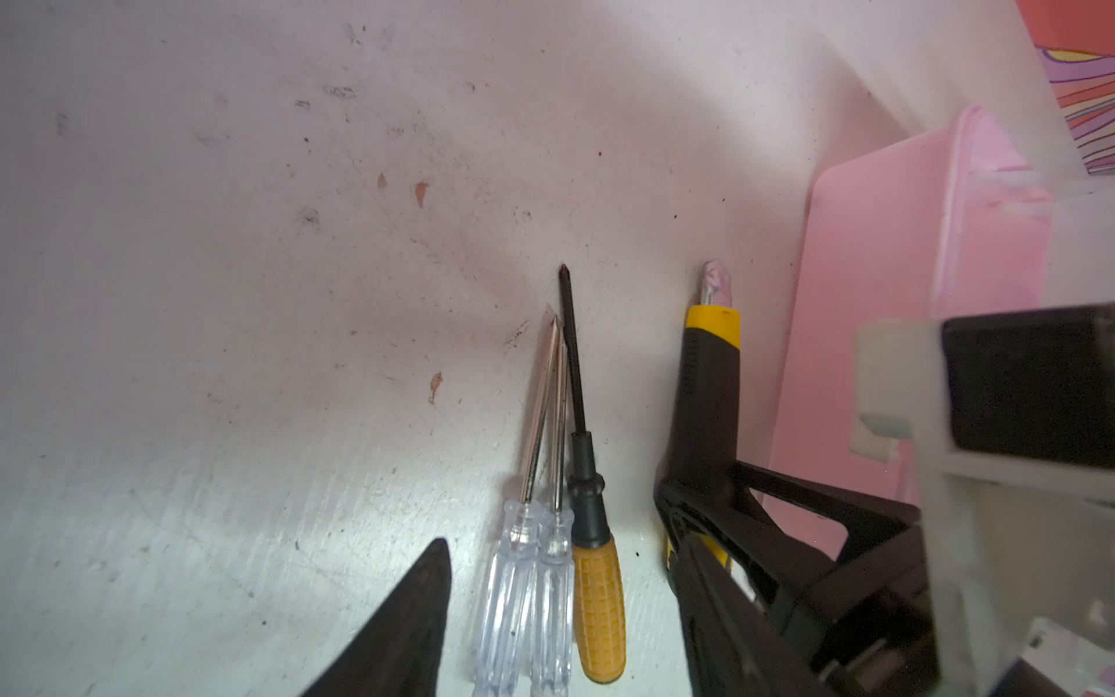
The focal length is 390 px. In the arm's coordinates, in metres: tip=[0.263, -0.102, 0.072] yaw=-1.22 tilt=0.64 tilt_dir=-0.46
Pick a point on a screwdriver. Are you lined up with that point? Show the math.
Screwdriver: pixel (598, 599)
Going straight down, the gripper lands at: (476, 476)
Error right in the image ~ 0.044 m
Error up in the image ~ -0.049 m
Image right, in the arm's axes = (cos(yaw), sin(yaw)) = (cos(-1.22), sin(-1.22)) = (0.344, -0.939)
Image up, in the arm's axes = (-sin(yaw), cos(yaw)) = (0.939, 0.344)
Move = error right * image right + error up * image up = 0.044 * (0.344, -0.939) + (-0.049) * (0.939, 0.344) = (-0.031, -0.058) m
Target = tip + move = (0.263, -0.102) + (-0.031, -0.058) = (0.232, -0.160) m
Distance to move = sqrt((-0.031)**2 + (-0.058)**2) = 0.066 m
Lined up (within 0.02 m)? 0.066 >= 0.02, so no
